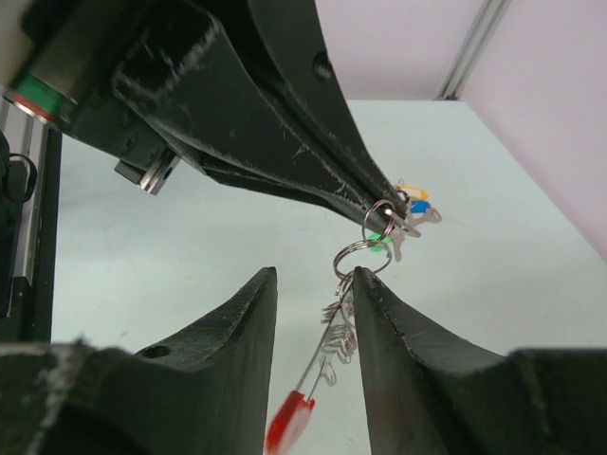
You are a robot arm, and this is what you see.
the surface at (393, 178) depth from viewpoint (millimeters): 601
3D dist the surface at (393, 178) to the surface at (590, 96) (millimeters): 314
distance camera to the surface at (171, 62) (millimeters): 77
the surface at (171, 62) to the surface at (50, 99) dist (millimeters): 24
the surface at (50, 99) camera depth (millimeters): 77
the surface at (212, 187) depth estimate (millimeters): 520
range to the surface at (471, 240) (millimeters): 551
